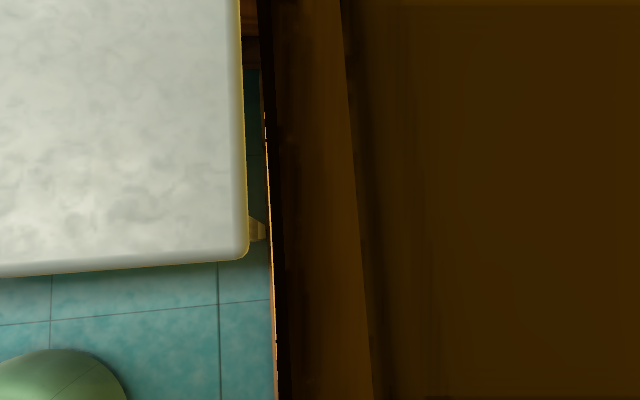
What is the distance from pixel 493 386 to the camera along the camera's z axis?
0.379 feet

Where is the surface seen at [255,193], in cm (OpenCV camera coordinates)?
(-24.9, -2.5, 111.7)

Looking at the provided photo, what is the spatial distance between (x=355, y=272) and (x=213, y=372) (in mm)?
1049

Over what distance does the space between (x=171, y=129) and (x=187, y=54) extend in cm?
11.4

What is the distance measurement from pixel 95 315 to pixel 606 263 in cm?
131.2

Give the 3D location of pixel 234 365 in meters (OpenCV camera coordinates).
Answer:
(-0.305, 0.590, 1.033)

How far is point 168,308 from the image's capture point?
1.03m

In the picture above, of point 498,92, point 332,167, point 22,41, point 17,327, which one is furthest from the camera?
point 17,327

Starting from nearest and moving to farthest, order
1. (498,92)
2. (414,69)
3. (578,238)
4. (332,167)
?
(578,238) → (498,92) → (414,69) → (332,167)

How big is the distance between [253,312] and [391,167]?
100.3 cm

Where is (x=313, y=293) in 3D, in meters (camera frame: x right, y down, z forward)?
(-0.005, 0.071, 0.221)

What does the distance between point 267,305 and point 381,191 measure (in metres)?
0.96

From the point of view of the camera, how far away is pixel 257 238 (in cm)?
76.0

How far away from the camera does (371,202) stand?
0.856ft

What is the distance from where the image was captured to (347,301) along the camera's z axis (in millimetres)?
223

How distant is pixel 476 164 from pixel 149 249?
395mm

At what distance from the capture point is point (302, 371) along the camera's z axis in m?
0.21

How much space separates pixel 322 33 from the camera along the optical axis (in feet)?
0.82

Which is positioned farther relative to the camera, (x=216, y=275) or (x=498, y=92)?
(x=216, y=275)

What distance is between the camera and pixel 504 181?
0.10 m

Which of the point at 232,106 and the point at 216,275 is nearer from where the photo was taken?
the point at 232,106

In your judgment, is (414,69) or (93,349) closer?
(414,69)

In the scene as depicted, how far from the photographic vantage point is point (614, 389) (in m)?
0.07
